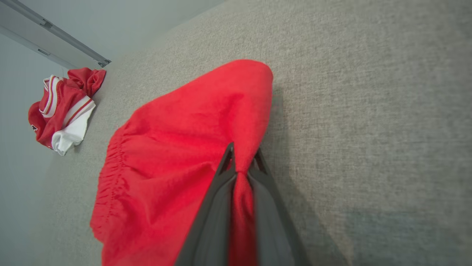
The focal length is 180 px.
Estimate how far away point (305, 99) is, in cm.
12.2
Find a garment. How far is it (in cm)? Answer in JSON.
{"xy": [59, 113], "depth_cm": 29.5}
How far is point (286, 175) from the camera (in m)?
0.111
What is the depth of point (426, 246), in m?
0.072
